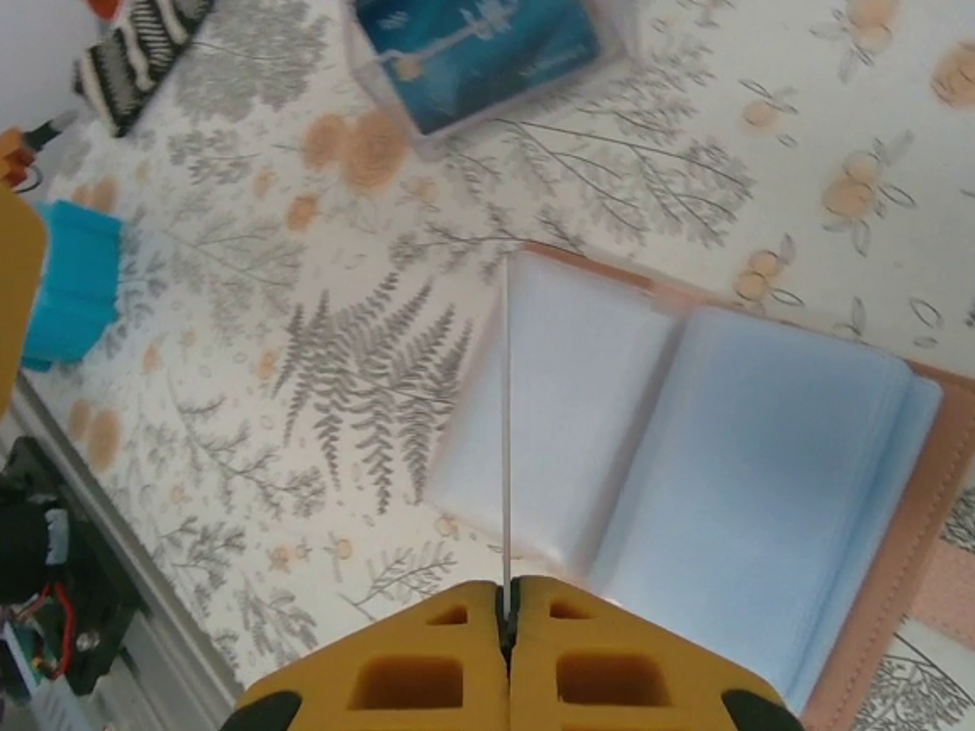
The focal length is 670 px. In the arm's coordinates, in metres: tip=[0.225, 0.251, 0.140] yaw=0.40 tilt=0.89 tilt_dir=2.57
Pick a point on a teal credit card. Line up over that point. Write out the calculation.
Teal credit card: pixel (467, 38)
Spot straight below the gripper: (746, 572)
Gap right in the image ≈ -0.079 m
Gap up in the image ≈ 0.195 m
Image right, in the arm's axes = (cos(yaw), sin(yaw)) = (cos(0.40), sin(0.40)) = (0.921, 0.389)
Image up, in the arm's axes = (-sin(yaw), cos(yaw)) = (-0.389, 0.921)
Move = gap right * image right + gap up * image up = -0.079 * (0.921, 0.389) + 0.195 * (-0.389, 0.921) = (-0.149, 0.149) m
Target = tip + move = (0.225, 0.251) + (-0.149, 0.149) = (0.076, 0.400) m
Distance to move = sqrt((-0.149)^2 + 0.149^2) = 0.211 m
Lined up before moving (within 0.02 m)? 0.211 >= 0.02, so no
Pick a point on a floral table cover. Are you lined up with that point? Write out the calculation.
Floral table cover: pixel (818, 145)
Spot straight below the gripper: (746, 572)
Gap right in the image ≈ 0.032 m
Gap up in the image ≈ 0.127 m
Image right, in the arm's axes = (cos(yaw), sin(yaw)) = (cos(0.40), sin(0.40)) = (0.921, 0.389)
Image up, in the arm's axes = (-sin(yaw), cos(yaw)) = (-0.389, 0.921)
Move = gap right * image right + gap up * image up = 0.032 * (0.921, 0.389) + 0.127 * (-0.389, 0.921) = (-0.020, 0.129) m
Target = tip + move = (0.225, 0.251) + (-0.020, 0.129) = (0.205, 0.380) m
Distance to move = sqrt((-0.020)^2 + 0.129^2) = 0.131 m
Lined up (within 0.02 m)? 0.131 >= 0.02, so no
